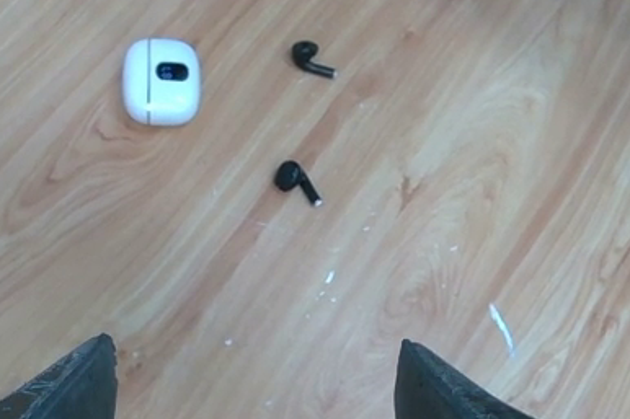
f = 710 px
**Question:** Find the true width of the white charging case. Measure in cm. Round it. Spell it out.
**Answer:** Four centimetres.

